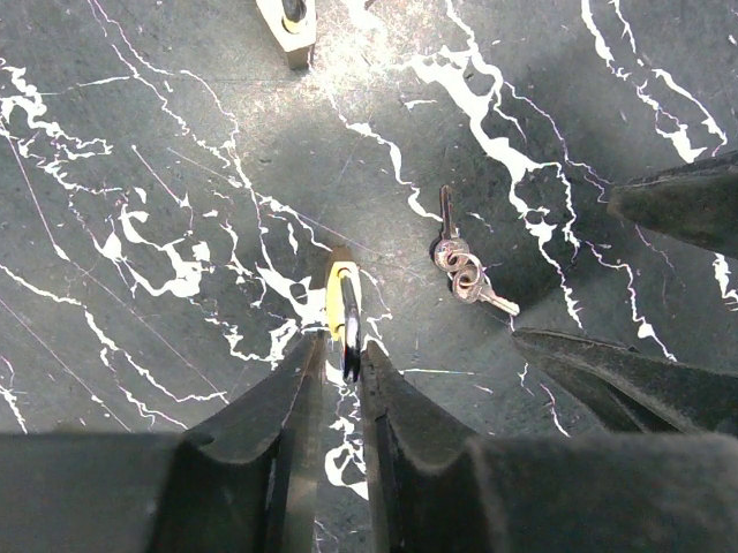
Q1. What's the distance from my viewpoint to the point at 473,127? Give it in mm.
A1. approx. 192 millimetres

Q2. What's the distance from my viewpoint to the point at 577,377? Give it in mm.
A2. approx. 138 millimetres

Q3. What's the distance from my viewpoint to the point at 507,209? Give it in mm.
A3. approx. 202 millimetres

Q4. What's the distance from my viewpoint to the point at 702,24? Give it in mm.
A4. approx. 193 millimetres

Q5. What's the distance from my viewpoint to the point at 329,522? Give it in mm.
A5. approx. 232 millimetres

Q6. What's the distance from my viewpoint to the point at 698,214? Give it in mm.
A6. approx. 156 millimetres

